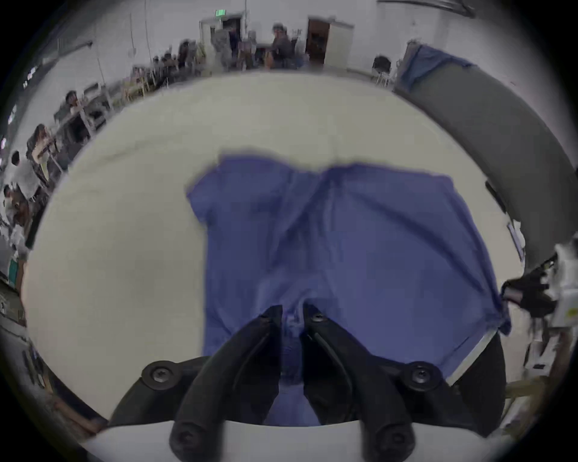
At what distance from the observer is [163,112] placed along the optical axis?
41.8cm

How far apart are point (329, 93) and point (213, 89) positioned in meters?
0.51

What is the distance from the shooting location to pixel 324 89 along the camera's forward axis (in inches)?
22.83

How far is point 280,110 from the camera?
15.70 inches

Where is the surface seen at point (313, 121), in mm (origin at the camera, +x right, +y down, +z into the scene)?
(60, -275, 372)

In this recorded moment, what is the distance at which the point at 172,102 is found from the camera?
18.95 inches

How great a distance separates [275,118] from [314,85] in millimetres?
489

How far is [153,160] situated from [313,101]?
1.648 feet

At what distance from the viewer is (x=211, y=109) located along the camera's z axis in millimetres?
403

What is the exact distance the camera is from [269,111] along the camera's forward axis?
393 millimetres

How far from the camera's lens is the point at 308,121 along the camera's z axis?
0.37 m

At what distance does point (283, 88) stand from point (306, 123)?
366 millimetres

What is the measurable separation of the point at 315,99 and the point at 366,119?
0.19m

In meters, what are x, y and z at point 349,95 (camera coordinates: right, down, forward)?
(0.263, -0.595, 0.568)

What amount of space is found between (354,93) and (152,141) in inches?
32.77

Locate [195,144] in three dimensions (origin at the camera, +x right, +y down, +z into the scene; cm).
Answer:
(-20.1, -18.7, 30.1)

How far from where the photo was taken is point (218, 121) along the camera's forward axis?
35.3 centimetres

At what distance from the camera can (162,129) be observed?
347 millimetres
